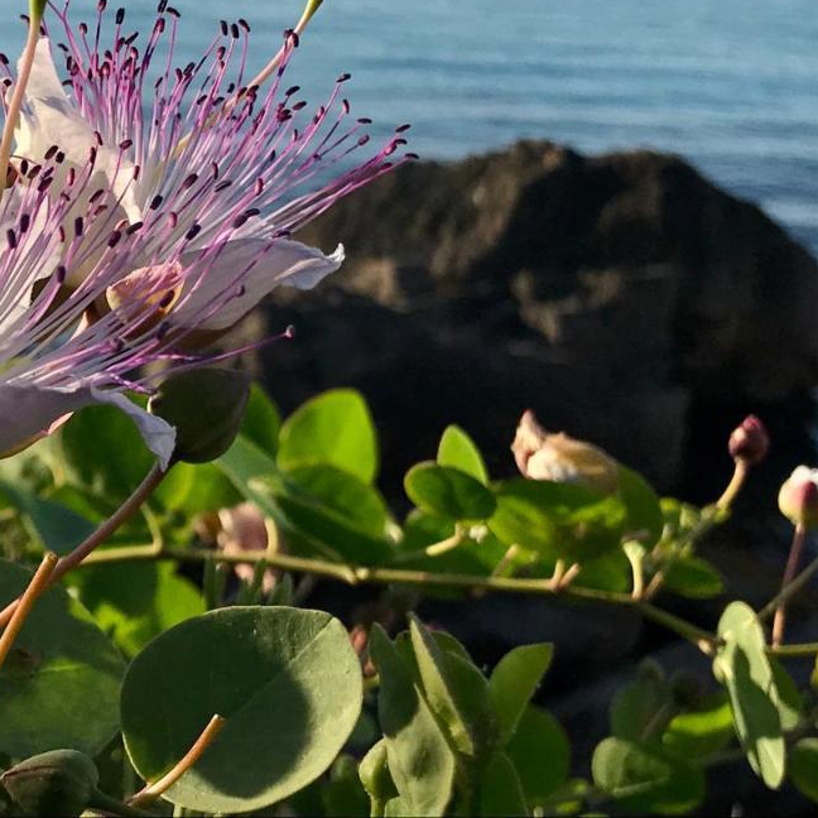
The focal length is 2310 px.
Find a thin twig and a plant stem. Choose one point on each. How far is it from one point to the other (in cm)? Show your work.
Thin twig: at (54, 577), depth ≈ 34.2 cm
Plant stem: at (408, 577), depth ≈ 46.5 cm
Gap across the image ≈ 7.0 cm
Depth gap = 46.5 − 34.2 = 12.3 cm
Total distance = √(gap across the image² + depth gap²) = √(7.0² + 12.3²) = 14.2 cm
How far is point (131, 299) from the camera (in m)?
0.362
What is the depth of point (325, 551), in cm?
46.6
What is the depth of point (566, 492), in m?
0.440
